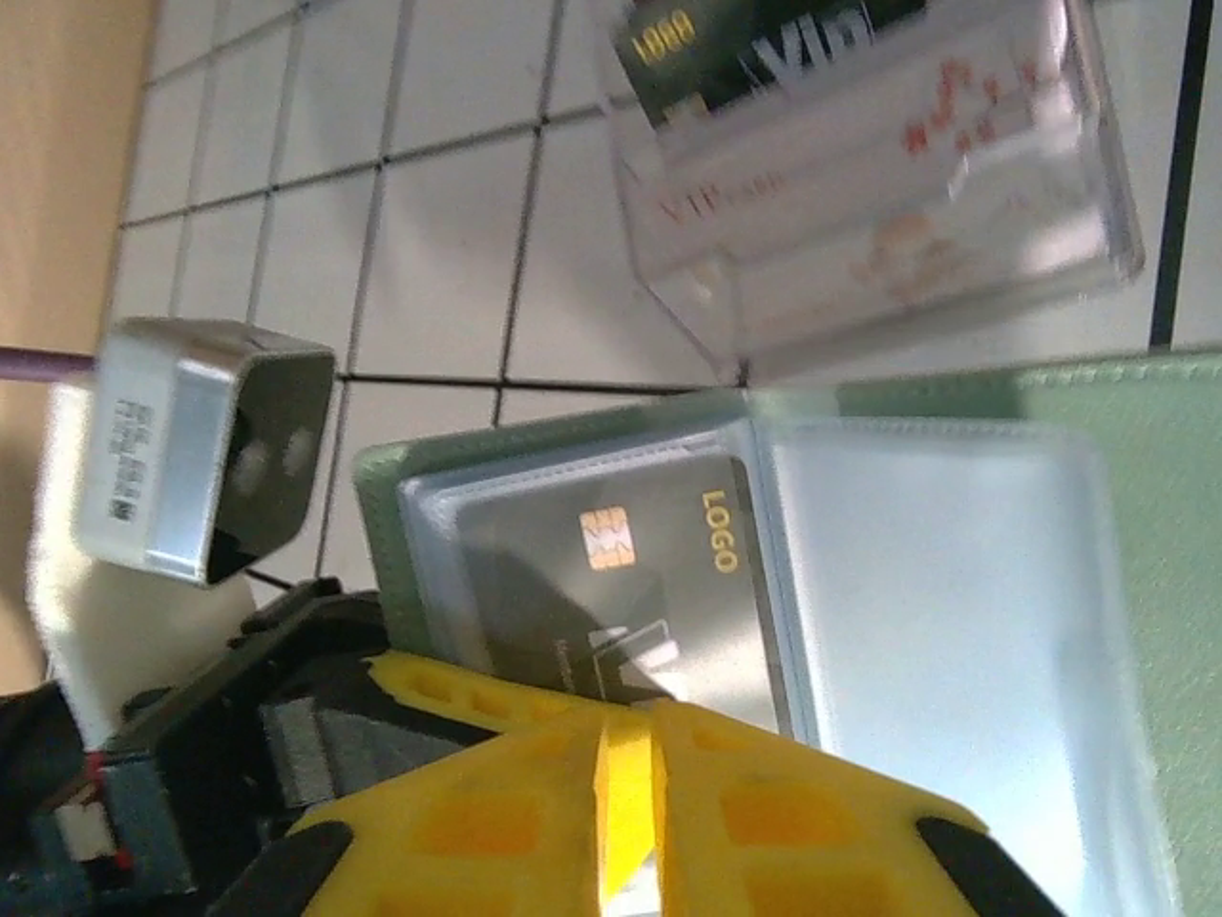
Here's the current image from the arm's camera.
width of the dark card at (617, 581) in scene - 0.053 metres
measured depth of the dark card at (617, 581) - 0.138 metres
